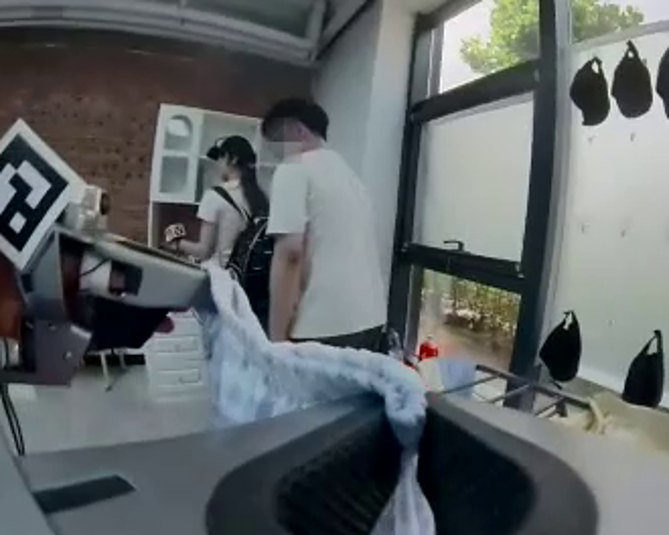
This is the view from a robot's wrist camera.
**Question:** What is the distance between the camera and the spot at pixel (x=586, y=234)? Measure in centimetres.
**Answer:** Approx. 81.2 cm.

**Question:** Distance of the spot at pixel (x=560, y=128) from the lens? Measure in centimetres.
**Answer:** Approx. 81.9 cm.

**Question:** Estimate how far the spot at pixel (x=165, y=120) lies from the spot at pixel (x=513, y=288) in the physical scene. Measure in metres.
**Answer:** Approx. 2.279 m.

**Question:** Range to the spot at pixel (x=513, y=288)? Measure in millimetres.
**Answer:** Approx. 1039 mm.

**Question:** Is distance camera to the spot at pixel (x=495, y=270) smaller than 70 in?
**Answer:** Yes.

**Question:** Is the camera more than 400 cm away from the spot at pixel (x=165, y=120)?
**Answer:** No.

